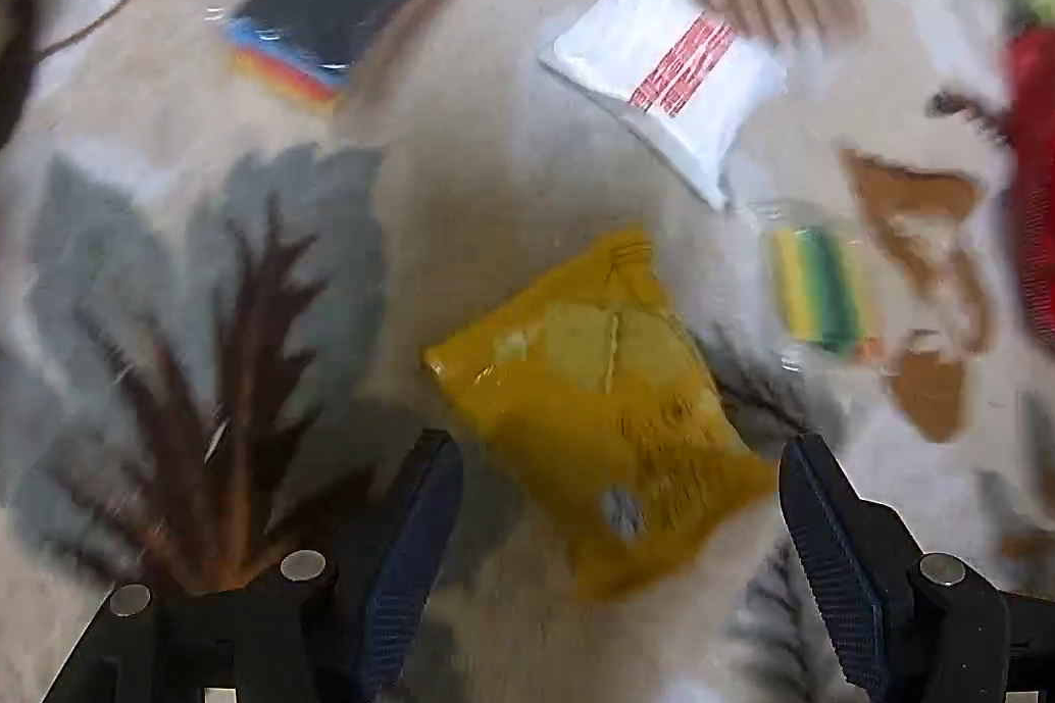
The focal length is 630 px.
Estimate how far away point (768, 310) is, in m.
0.195
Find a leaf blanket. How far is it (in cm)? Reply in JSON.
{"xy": [219, 260], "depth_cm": 12.0}
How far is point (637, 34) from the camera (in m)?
0.180
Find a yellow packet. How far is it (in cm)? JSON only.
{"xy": [602, 408], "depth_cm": 13.6}
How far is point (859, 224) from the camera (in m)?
0.227
